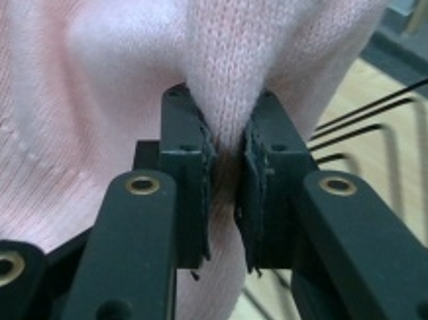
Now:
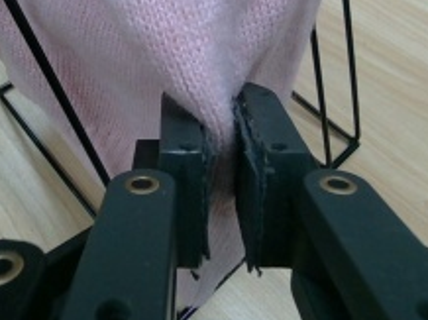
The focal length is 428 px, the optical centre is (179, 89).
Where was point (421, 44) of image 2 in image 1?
out of view
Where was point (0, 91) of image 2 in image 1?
hidden
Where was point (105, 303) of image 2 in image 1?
on the gripper
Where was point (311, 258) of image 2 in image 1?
on the gripper
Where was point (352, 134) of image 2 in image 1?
out of view
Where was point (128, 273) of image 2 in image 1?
on the gripper
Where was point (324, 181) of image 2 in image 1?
on the gripper
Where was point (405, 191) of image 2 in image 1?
out of view
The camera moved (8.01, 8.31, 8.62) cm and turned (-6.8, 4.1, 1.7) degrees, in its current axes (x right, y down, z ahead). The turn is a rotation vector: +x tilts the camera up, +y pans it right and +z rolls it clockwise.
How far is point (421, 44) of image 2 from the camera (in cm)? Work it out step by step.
Same point in image 1: out of view, so can't triangulate
Estimated depth ~ 33.7 cm
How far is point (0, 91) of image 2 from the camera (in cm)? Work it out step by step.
Same point in image 1: hidden, so can't triangulate
Estimated depth ~ 29.4 cm
